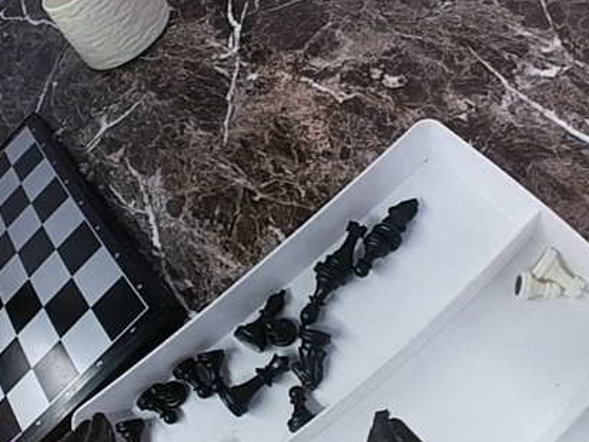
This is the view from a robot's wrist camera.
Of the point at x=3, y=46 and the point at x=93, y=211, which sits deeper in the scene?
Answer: The point at x=3, y=46 is deeper.
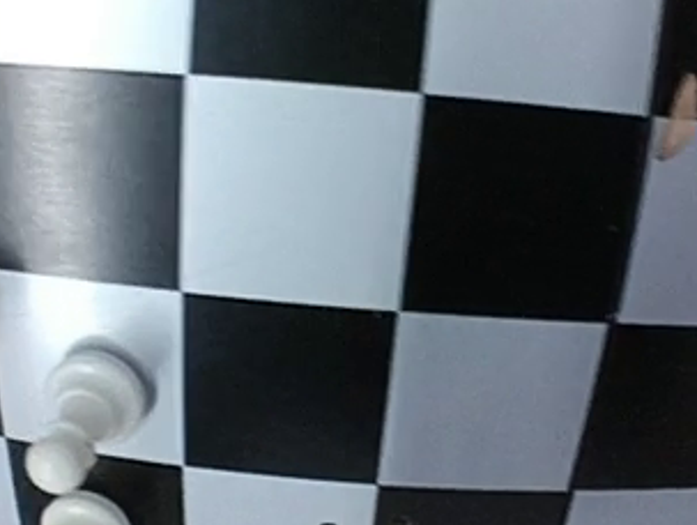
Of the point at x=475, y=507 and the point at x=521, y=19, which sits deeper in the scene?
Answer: The point at x=475, y=507 is deeper.
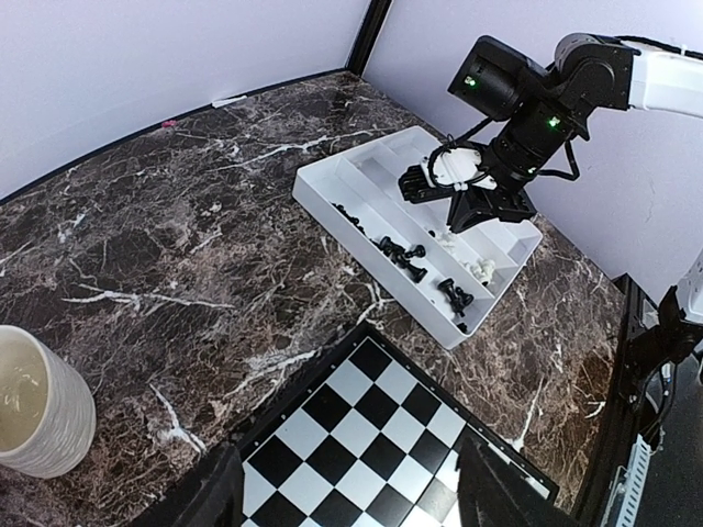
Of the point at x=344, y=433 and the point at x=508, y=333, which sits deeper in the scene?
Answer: The point at x=508, y=333 is deeper.
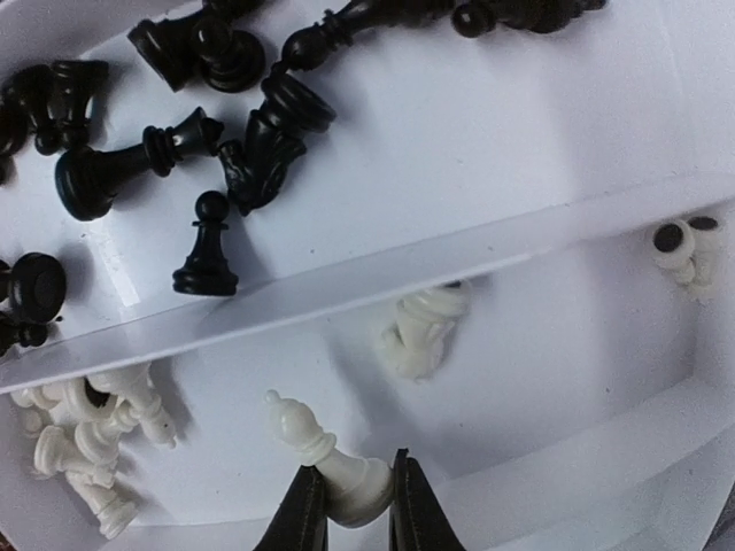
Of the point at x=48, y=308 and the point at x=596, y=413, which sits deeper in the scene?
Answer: The point at x=596, y=413 is deeper.
